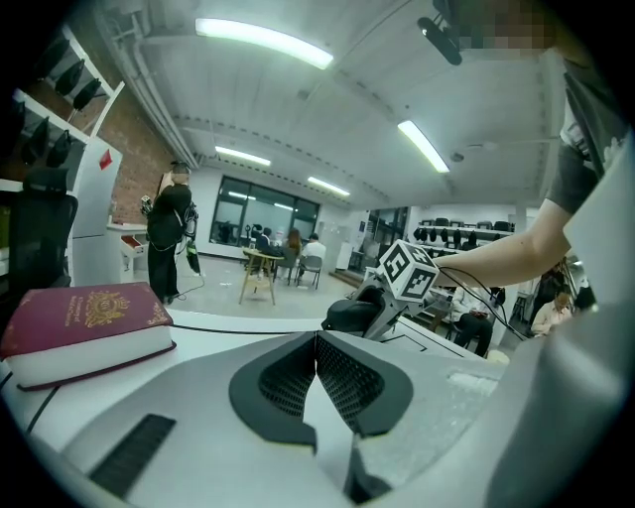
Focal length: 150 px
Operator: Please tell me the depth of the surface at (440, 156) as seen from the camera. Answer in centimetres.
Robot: 148.1 centimetres
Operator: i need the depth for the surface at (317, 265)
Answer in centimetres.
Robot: 319.6 centimetres
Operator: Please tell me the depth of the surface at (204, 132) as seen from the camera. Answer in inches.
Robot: 81.3 inches
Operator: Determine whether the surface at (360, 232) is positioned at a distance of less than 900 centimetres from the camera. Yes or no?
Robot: yes
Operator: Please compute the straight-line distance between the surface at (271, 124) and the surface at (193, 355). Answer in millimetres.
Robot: 3216 millimetres
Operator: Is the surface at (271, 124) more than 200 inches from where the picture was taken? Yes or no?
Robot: no
